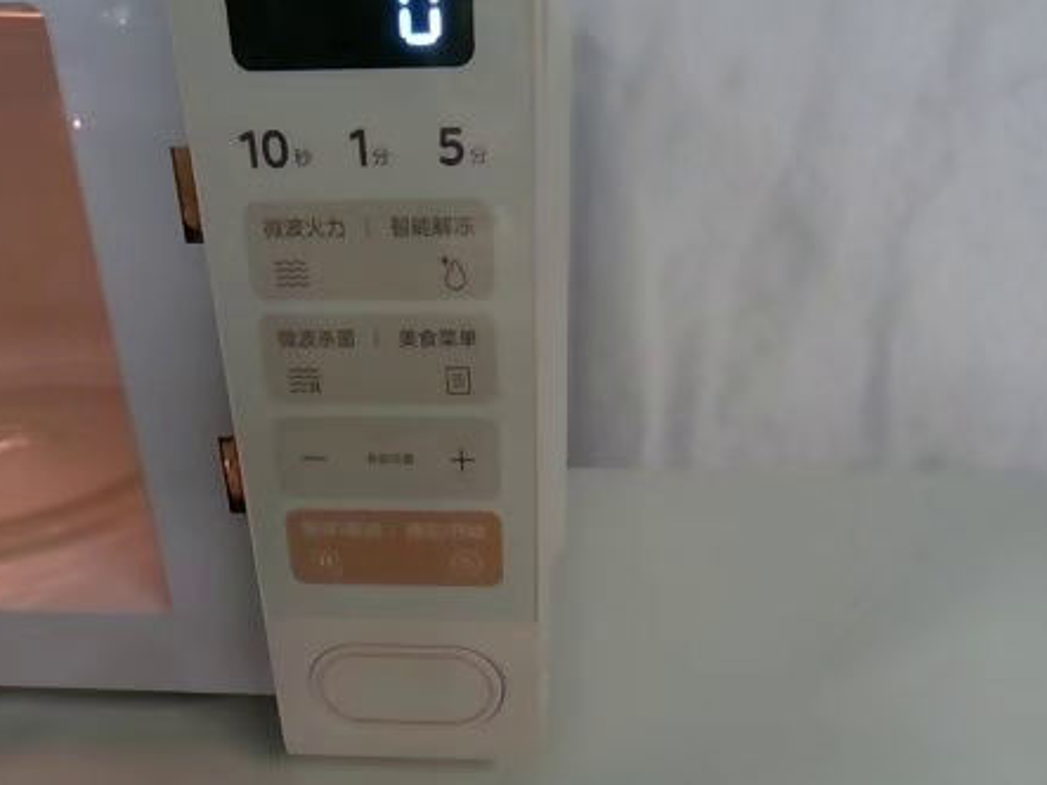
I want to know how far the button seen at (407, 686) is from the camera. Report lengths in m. About 0.274m from the camera.
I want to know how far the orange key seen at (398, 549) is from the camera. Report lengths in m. About 0.253m from the camera.
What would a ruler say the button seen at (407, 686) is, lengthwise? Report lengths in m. I'd put the button seen at (407, 686) at 0.057m.
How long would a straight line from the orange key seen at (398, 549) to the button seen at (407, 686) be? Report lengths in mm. About 46mm apart.
